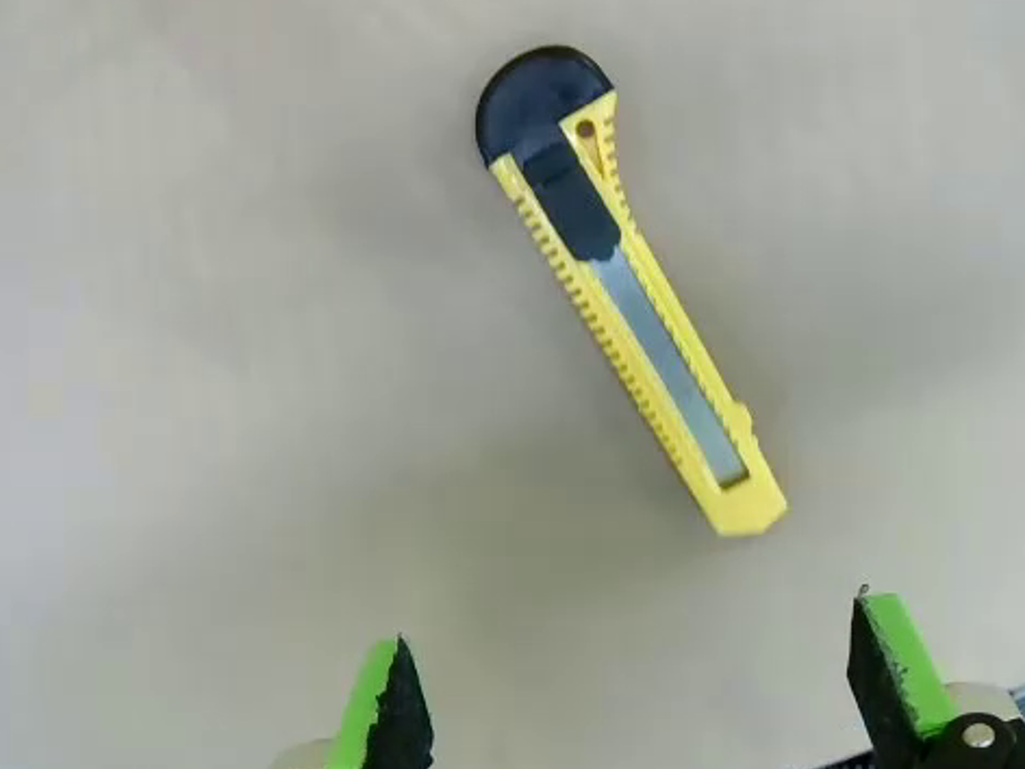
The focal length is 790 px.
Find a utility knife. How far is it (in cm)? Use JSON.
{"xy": [633, 287], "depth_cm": 20.2}
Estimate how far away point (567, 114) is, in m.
0.19
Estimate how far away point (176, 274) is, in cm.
20.8
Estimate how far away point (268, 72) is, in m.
0.19
